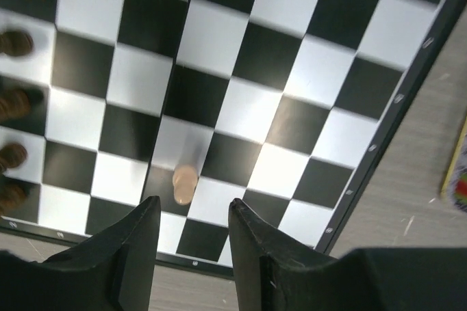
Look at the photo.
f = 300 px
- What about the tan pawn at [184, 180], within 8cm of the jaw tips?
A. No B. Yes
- B
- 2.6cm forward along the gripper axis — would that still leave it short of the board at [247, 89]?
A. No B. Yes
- B
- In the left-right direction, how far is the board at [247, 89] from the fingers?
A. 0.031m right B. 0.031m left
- A
